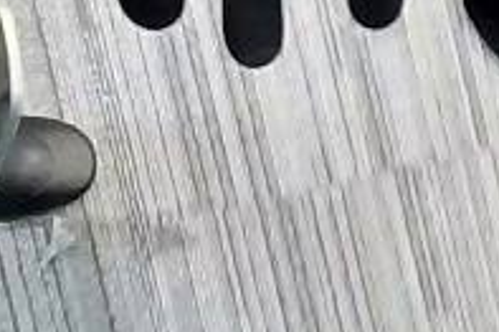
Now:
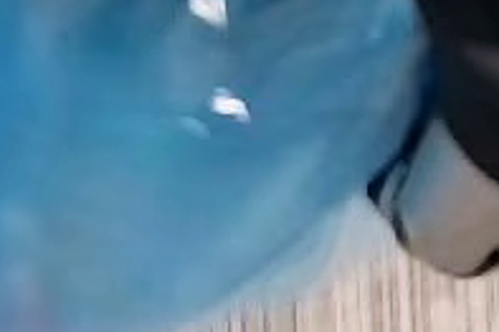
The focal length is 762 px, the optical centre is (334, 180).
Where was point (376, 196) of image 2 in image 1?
moved
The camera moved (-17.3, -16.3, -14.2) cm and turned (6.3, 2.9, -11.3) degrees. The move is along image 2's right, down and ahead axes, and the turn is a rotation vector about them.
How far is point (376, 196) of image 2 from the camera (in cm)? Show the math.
In image 1: it moved, so can't triangulate
Depth ≈ 12.3 cm
